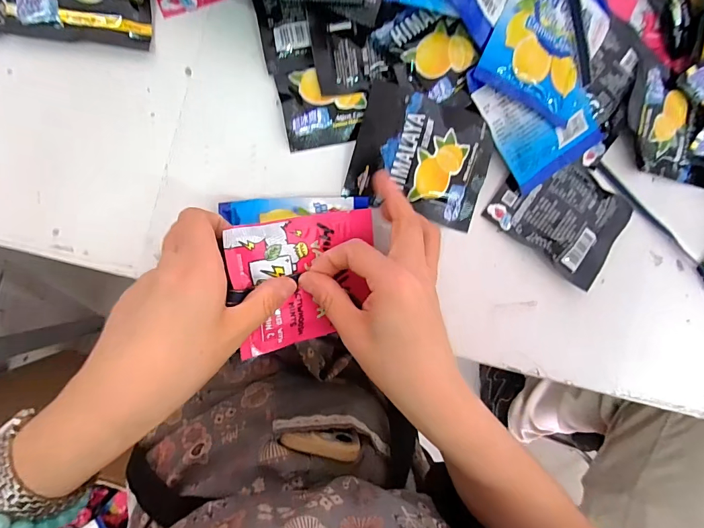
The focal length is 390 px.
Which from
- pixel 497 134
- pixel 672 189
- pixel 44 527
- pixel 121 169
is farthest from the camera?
pixel 672 189

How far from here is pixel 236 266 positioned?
0.812 feet

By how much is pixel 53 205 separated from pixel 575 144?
39.7cm

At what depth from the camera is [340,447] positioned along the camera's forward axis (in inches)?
13.76

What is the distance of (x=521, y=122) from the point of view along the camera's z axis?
30.4 cm

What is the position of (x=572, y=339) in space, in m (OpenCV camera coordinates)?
(0.190, 0.065, 0.336)

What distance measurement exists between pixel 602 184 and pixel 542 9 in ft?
0.481

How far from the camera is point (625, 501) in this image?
0.594m

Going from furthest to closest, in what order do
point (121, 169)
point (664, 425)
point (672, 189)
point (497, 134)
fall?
point (664, 425) > point (672, 189) > point (497, 134) > point (121, 169)

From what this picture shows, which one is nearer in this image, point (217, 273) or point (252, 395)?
point (217, 273)

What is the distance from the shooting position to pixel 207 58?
0.283 metres

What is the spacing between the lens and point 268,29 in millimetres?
282

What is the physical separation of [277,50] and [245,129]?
0.061 meters

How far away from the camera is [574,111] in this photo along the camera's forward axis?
0.319 m

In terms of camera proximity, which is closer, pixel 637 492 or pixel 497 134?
pixel 497 134

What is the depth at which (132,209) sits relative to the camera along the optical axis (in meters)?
0.279

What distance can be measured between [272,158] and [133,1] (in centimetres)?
13.9

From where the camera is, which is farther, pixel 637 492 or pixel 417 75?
pixel 637 492

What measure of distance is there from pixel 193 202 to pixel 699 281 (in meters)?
0.435

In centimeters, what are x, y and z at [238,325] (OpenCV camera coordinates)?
(-6.5, 3.5, 22.5)

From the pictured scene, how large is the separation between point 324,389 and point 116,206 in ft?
0.863

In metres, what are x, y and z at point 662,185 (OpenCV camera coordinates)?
(0.274, -0.069, 0.345)

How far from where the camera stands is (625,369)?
0.340 metres
